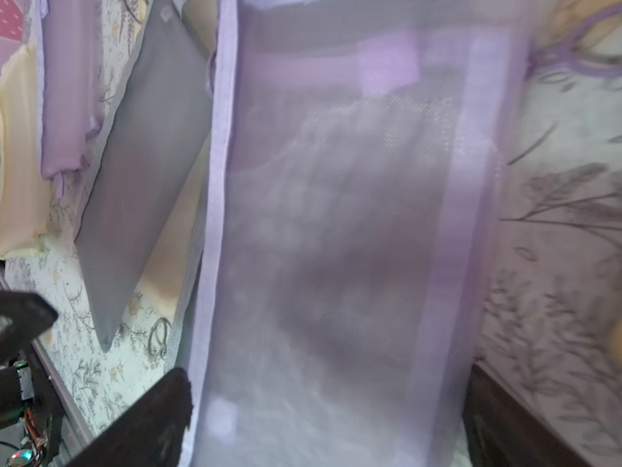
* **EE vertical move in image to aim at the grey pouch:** up
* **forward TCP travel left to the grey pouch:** 6 inches
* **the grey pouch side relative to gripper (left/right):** left
